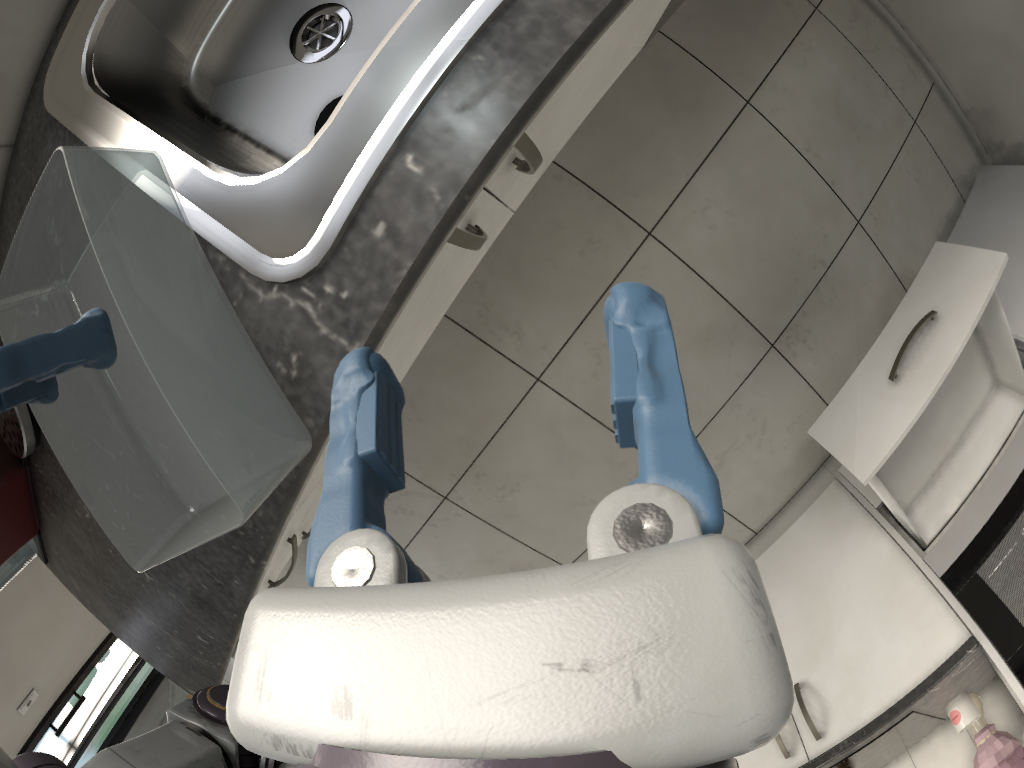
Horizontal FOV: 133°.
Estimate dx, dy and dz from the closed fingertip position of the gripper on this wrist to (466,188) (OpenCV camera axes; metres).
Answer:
(-0.023, -0.107, 0.123)

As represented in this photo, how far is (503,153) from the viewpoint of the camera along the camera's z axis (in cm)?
24.7

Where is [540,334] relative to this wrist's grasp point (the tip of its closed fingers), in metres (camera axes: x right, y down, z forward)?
(0.082, -0.124, 1.066)

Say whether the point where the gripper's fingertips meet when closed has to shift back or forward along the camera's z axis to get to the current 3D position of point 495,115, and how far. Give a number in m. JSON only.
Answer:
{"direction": "forward", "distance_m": 0.105}

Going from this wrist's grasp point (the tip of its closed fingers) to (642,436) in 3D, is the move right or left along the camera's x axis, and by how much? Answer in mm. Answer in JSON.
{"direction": "right", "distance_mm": 29}

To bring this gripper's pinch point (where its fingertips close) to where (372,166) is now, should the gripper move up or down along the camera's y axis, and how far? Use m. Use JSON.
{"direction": "up", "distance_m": 0.122}

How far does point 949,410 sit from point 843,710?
0.824 meters

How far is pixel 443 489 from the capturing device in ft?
4.518

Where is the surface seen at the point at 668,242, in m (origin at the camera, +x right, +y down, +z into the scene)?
(0.416, -0.377, 1.080)

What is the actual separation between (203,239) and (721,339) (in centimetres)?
122.2

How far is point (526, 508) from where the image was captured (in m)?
1.382

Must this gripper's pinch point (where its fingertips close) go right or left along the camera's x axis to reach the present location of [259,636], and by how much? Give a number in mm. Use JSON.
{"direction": "left", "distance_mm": 31}

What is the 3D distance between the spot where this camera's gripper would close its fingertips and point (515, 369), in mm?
1104

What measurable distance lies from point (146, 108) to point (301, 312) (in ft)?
0.995

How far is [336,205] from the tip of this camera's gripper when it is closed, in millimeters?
192

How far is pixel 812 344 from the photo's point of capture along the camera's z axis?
113.7 centimetres

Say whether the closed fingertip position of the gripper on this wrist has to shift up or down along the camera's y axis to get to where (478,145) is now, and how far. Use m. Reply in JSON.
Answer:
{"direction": "up", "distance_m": 0.131}

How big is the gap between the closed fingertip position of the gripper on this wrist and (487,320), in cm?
107.5

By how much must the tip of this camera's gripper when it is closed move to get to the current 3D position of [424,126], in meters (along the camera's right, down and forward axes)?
(-0.049, -0.145, 0.109)

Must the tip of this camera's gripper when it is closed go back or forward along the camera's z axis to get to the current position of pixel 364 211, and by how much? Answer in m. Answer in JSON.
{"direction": "forward", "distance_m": 0.128}
